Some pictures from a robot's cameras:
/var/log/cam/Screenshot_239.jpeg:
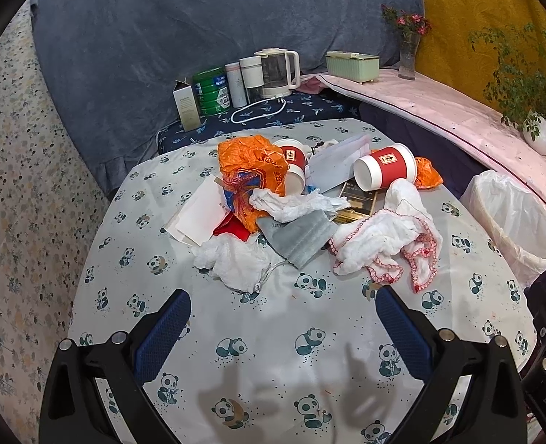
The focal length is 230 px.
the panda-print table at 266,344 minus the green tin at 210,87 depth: -52.3 centimetres.
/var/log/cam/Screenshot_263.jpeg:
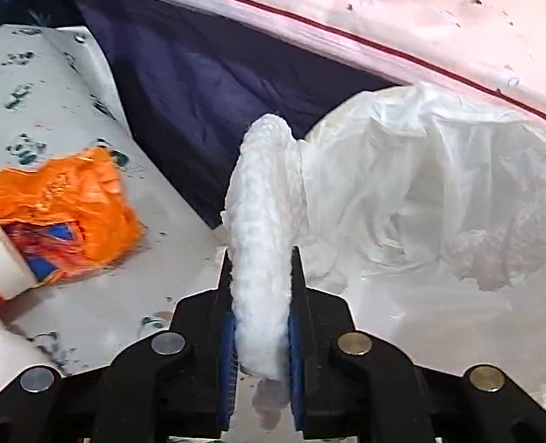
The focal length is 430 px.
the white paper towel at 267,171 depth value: 11.8 centimetres.
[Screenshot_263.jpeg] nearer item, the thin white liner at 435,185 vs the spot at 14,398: The spot at 14,398.
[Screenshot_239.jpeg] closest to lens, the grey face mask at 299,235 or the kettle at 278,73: The grey face mask.
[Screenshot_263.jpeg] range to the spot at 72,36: 47.5 centimetres.
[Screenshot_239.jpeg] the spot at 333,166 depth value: 31.5 centimetres.
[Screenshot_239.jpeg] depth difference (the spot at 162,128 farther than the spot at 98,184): 12.7 centimetres.
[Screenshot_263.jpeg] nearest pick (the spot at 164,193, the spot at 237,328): The spot at 237,328.
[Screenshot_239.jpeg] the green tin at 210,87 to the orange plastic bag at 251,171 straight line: 67.7 centimetres.
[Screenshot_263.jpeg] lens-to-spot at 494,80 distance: 29.1 centimetres.
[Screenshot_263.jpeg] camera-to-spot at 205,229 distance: 27.2 centimetres.
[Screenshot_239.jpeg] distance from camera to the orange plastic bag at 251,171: 26.5 centimetres.
